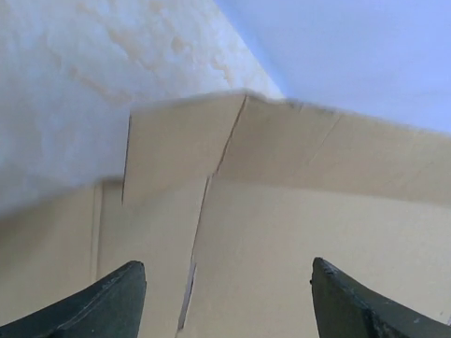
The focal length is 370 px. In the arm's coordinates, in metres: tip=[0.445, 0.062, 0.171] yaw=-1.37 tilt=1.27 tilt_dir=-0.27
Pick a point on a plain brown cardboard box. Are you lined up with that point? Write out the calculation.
Plain brown cardboard box: pixel (245, 188)
Spot straight below the gripper: (40, 272)
Gap right in the image ~ 0.060 m
Gap up in the image ~ 0.050 m
Image right, in the arm's axes = (cos(yaw), sin(yaw)) = (cos(-1.37), sin(-1.37)) = (0.199, -0.980)
Image up, in the arm's axes = (-sin(yaw), cos(yaw)) = (0.980, 0.199)
Move = gap right * image right + gap up * image up = 0.060 * (0.199, -0.980) + 0.050 * (0.980, 0.199) = (0.061, -0.049) m
New position = tip + move = (0.445, 0.062) + (0.061, -0.049) = (0.506, 0.013) m
Distance to move = sqrt(0.061**2 + (-0.049)**2) = 0.078 m
Lined up (within 0.02 m)? 0.078 >= 0.02, so no
